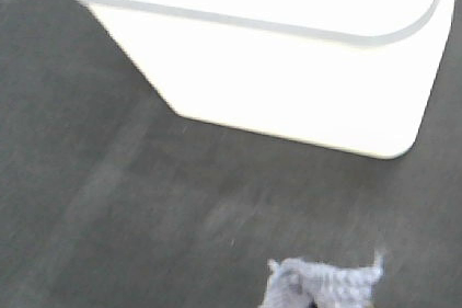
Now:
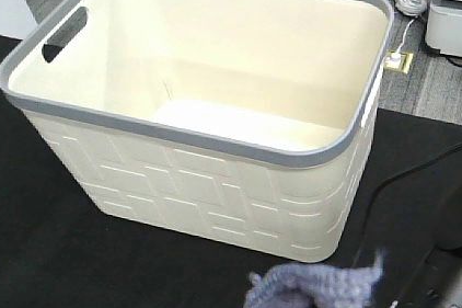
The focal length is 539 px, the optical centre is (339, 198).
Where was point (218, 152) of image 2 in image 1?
[287, 38]
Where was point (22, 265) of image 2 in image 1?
[109, 167]
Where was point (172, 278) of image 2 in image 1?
[250, 176]
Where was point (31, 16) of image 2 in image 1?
out of view
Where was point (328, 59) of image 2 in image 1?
out of view
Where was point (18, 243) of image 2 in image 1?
[102, 147]
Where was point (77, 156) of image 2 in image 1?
[146, 53]
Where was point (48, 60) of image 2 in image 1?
out of view
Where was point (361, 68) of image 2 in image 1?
out of view
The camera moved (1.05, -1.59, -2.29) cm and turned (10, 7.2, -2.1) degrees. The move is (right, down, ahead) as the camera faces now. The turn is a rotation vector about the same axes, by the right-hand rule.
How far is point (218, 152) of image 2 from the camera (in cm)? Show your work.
Same point in image 1: (287, 38)
Lens distortion: small
With the camera's turn undone = (287, 38) rotated by (-10, -7.2, 2.1) degrees = (225, 131)
Parallax in y = 131 - 152 = -21 px
Pixels from centre = 131 - 198 = -67 px
Depth = (focal length * move down - pixels from centre * move ahead) / parallax = (539 * (-1.59) - (-67) * (-2.29)) / (-21) = (-857.01 - 153.43) / (-21) = -1010.44 / (-21) = 48.1 cm
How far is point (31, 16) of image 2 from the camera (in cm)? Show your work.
Same point in image 1: out of view, so can't triangulate
Estimated depth ≈ 149.6 cm
